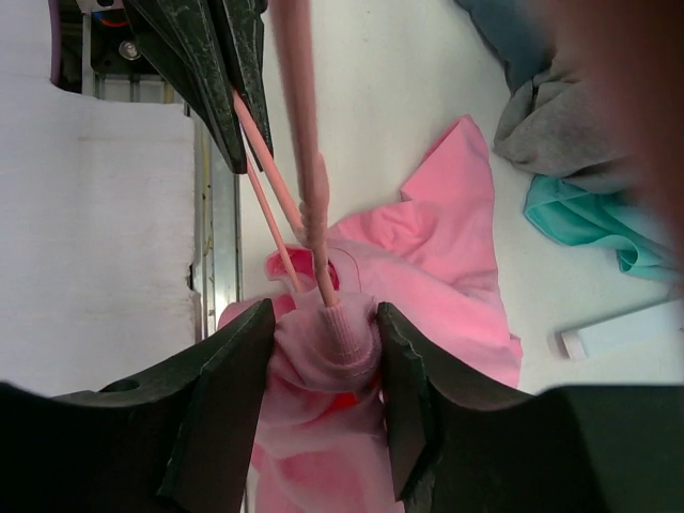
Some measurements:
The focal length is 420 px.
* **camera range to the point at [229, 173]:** 397 millimeters
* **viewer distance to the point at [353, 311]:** 127 millimeters
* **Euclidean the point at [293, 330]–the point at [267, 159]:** 65 millimeters
